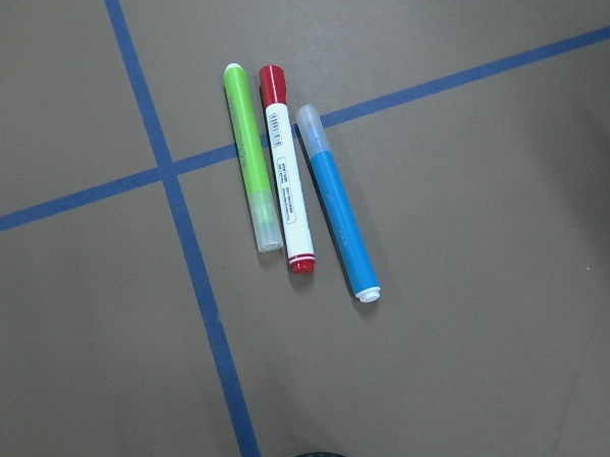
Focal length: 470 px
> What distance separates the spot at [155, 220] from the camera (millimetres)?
297 mm
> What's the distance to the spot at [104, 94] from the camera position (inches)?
12.9 in
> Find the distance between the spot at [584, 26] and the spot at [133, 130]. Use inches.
13.2 in
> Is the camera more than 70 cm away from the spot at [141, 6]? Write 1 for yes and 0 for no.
0
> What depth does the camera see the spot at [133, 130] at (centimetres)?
31.8 cm
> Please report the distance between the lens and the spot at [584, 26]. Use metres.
0.352 m
